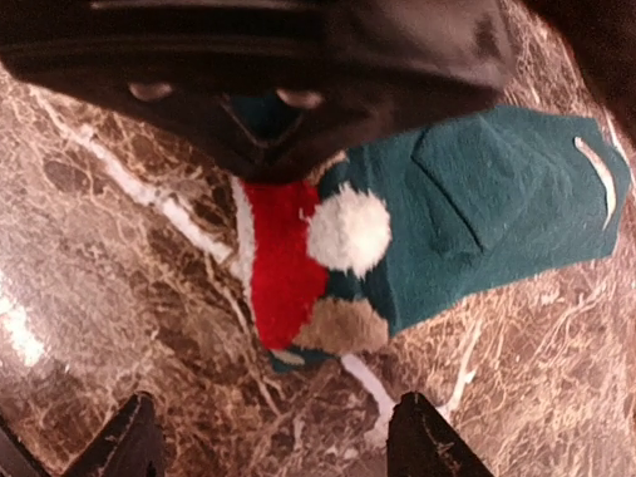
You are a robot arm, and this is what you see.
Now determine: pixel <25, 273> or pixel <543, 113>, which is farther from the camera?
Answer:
pixel <543, 113>
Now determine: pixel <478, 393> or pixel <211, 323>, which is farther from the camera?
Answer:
pixel <478, 393>
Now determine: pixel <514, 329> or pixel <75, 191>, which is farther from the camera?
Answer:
pixel <514, 329>
